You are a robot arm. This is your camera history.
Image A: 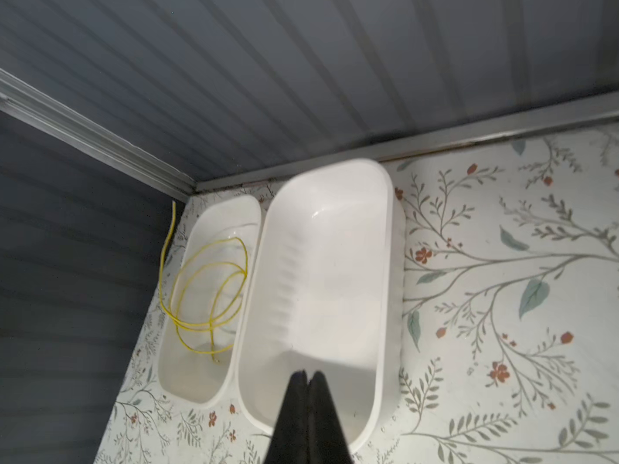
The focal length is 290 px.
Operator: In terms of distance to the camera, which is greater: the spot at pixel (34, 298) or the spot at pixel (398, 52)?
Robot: The farther one is the spot at pixel (34, 298).
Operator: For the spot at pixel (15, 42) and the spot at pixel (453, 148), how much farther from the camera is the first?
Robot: by 2.3 inches
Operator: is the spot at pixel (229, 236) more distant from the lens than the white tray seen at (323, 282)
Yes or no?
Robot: yes
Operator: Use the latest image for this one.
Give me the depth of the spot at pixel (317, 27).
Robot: It's 10.5 inches away.
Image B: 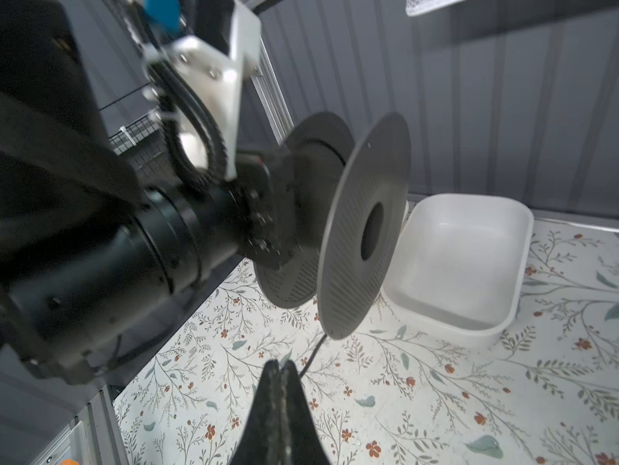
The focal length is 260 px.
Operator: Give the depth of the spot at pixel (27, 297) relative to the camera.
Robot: 3.2 inches from the camera.
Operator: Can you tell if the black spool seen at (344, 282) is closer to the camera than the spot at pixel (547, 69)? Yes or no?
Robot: yes
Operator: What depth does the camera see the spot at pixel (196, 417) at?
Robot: Maybe 17.2 inches.
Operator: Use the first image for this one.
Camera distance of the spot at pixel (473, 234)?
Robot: Roughly 10.6 inches from the viewpoint.
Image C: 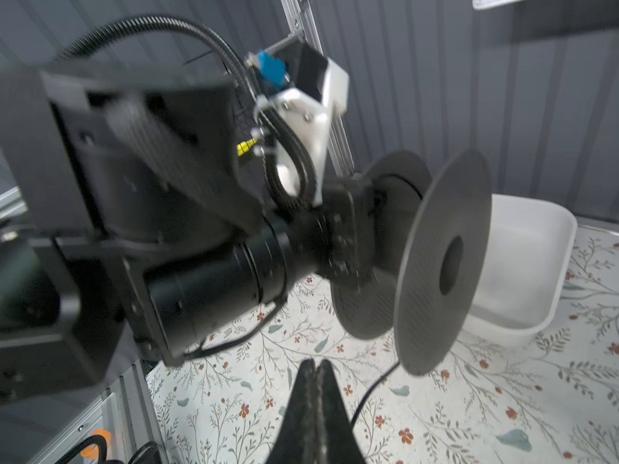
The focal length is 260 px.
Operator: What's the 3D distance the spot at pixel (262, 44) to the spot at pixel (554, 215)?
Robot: It comes to 25.7 inches.
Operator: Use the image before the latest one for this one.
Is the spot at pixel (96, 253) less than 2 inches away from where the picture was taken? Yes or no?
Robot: no
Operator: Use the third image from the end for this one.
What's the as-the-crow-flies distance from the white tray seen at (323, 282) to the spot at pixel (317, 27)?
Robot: It's about 9.9 inches.
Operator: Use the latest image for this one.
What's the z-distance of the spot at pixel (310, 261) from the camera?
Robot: Close to 6.6 inches.
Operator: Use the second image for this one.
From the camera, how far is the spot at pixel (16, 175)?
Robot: The spot at pixel (16, 175) sits about 2.5 inches away.
